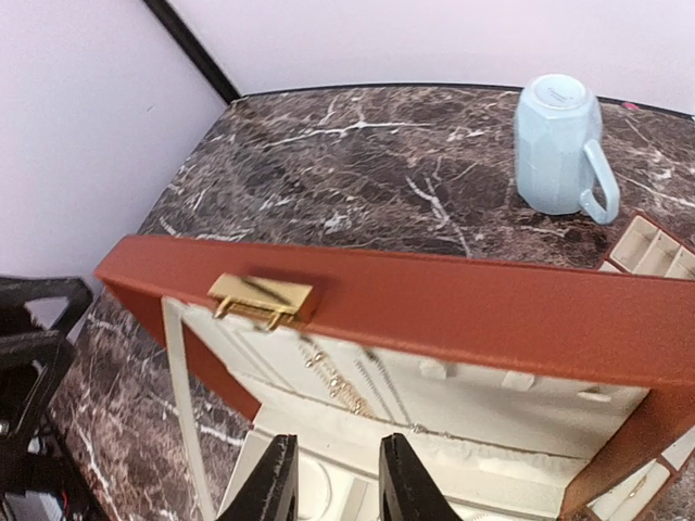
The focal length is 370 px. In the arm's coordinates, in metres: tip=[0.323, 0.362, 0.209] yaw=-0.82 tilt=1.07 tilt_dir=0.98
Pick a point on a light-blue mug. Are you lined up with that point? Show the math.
Light-blue mug: at (560, 160)
Where the gripper would land, going straight down: (441, 463)
Gap right in the picture ≈ 0.138 m
Gap up in the picture ≈ 0.196 m
Picture right, in the arm's axes = (cos(yaw), sin(yaw)) = (cos(-0.82), sin(-0.82)) = (0.682, -0.731)
Picture up, in the arm's axes = (-sin(yaw), cos(yaw)) = (0.731, 0.682)
Move = gap right × picture right + gap up × picture up = 0.138 × (0.682, -0.731) + 0.196 × (0.731, 0.682) = (0.237, 0.033) m
New position = tip + move = (0.323, 0.362) + (0.237, 0.033) = (0.560, 0.395) m
Distance to move = √(0.237² + 0.033²) = 0.239 m
Lined up (within 0.02 m)? 0.239 ≥ 0.02, so no
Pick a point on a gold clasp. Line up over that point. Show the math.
Gold clasp: at (254, 297)
Where the gripper would land, going straight down: (441, 463)
Gap right in the picture ≈ -0.012 m
Gap up in the picture ≈ 0.037 m
Picture right, in the arm's axes = (cos(yaw), sin(yaw)) = (cos(-0.82), sin(-0.82)) = (0.682, -0.731)
Picture up, in the arm's axes = (-sin(yaw), cos(yaw)) = (0.731, 0.682)
Move = gap right × picture right + gap up × picture up = -0.012 × (0.682, -0.731) + 0.037 × (0.731, 0.682) = (0.019, 0.034) m
New position = tip + move = (0.323, 0.362) + (0.019, 0.034) = (0.342, 0.396) m
Distance to move = √(0.019² + 0.034²) = 0.039 m
Lined up before moving (within 0.02 m)? 0.039 ≥ 0.02, so no
